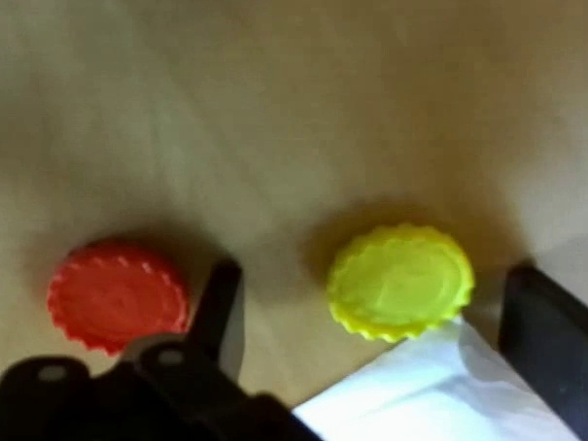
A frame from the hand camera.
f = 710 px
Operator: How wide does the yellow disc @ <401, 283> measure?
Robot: Roughly 0.032 metres
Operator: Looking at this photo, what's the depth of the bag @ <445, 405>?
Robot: Roughly 0.173 metres
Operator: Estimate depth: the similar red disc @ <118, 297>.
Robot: Roughly 0.160 metres
